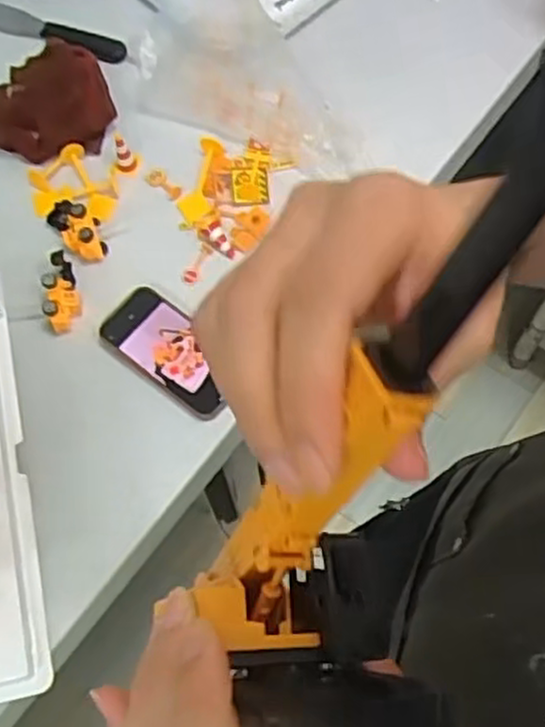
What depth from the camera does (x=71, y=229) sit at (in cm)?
78.6

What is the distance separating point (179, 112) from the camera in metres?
0.861

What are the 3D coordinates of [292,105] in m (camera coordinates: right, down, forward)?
(0.021, -0.270, 0.839)

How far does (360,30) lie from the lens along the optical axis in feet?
2.998

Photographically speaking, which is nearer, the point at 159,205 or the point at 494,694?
the point at 494,694

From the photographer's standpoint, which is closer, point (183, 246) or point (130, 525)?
point (130, 525)

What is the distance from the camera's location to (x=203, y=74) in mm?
857

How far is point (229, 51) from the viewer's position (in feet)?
2.852

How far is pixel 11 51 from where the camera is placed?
951mm

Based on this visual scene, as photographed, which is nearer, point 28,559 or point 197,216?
point 28,559

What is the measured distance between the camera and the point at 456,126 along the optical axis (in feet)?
2.839

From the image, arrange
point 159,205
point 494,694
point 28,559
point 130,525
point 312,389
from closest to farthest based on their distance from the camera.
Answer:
point 312,389
point 494,694
point 28,559
point 130,525
point 159,205

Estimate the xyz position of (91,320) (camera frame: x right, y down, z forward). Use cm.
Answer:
(-18.4, -4.0, 76.5)

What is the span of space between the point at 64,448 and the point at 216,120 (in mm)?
402

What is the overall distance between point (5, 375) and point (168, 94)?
1.342 feet

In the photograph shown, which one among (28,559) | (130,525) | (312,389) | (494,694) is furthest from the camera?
(130,525)

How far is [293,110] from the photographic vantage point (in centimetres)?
83.9

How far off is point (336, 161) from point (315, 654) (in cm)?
66.7

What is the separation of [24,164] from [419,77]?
1.480 feet

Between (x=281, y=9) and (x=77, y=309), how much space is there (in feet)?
1.349

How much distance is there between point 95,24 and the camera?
925mm

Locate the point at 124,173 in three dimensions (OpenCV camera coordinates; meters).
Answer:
(-0.160, -0.200, 0.838)

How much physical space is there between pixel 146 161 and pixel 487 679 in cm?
66.7
